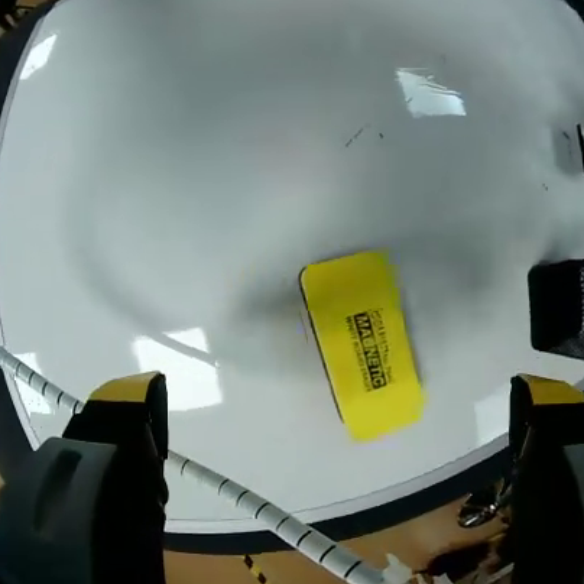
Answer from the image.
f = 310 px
Say the depth of the yellow eraser at 351,291.
=> about 16.3 cm
Tell me if the yellow eraser at 351,291 is wider than 2 cm.
=> yep
